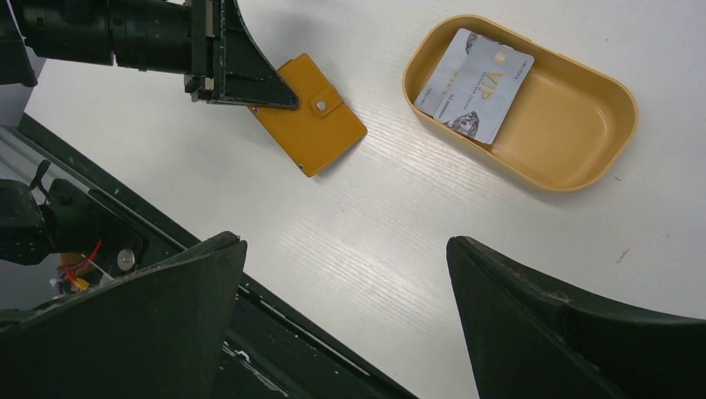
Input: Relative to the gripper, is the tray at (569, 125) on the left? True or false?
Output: False
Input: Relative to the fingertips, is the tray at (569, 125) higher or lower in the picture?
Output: Higher
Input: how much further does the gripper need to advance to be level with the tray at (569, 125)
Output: Around 17.6 centimetres
